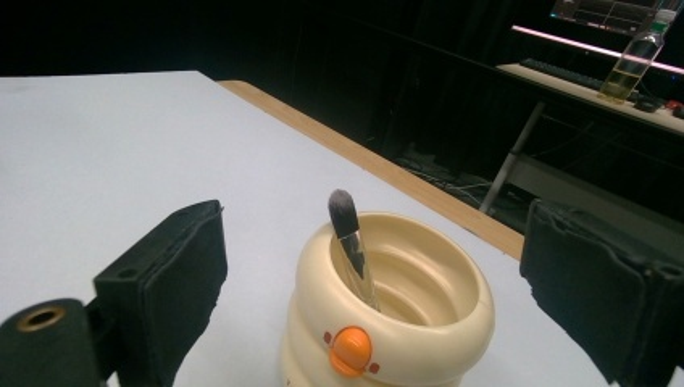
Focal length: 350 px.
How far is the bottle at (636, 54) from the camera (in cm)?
95.3
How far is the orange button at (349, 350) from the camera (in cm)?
14.0
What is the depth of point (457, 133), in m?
2.04
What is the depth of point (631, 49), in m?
1.01
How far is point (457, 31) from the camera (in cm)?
190.1
